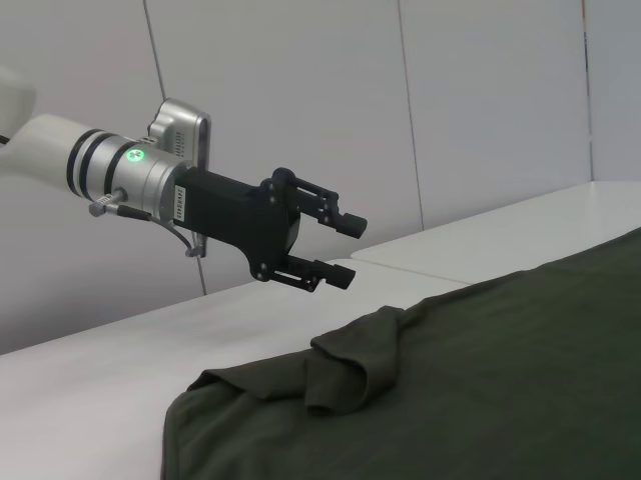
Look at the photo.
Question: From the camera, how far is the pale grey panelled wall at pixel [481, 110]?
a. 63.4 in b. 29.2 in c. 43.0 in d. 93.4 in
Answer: c.

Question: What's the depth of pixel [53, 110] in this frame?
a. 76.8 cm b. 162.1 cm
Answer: a.

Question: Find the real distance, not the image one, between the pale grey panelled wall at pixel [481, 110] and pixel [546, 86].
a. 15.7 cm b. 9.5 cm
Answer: a.

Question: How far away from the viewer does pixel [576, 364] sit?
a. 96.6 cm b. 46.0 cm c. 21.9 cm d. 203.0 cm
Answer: b.

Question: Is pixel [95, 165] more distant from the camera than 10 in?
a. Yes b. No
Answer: a.

